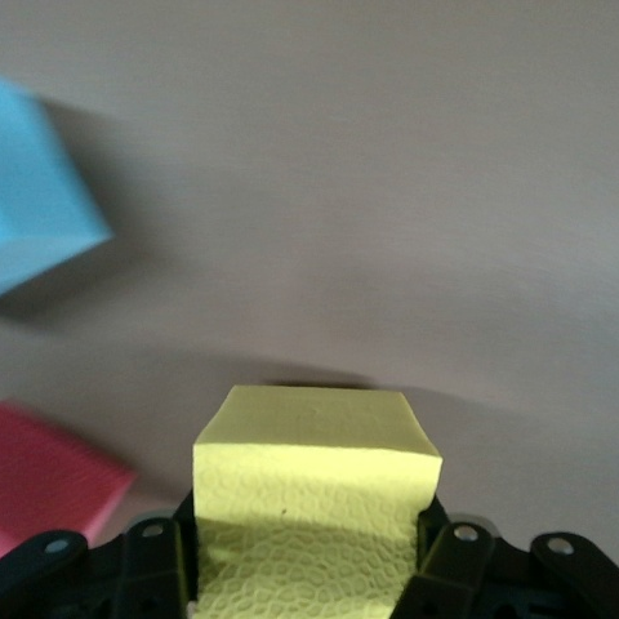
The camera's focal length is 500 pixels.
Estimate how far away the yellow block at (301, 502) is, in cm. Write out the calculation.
Actual span ≈ 5.7 cm
Edges: (195, 502), (428, 502)
Apparent span = 428 − 195 = 233 px
Distance from the camera = focal length × actual span ÷ apparent span = 500 × 5.7 ÷ 233 = 12.2 cm
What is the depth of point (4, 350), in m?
0.193
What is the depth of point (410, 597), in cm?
8.5
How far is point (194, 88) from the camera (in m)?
0.181
